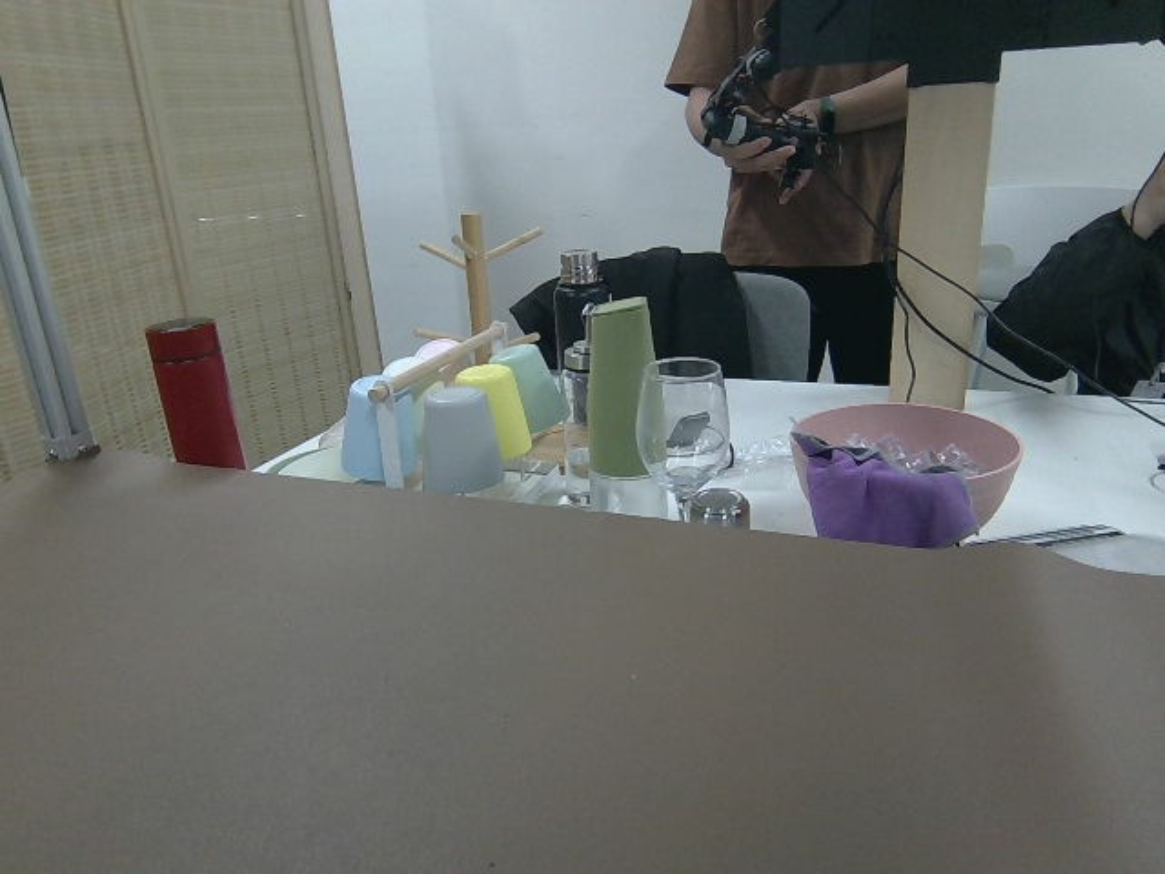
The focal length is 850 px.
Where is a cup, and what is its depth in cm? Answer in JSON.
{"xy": [459, 447], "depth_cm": 74.8}
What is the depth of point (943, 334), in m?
1.066
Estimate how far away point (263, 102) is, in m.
1.734
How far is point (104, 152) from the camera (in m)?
1.402
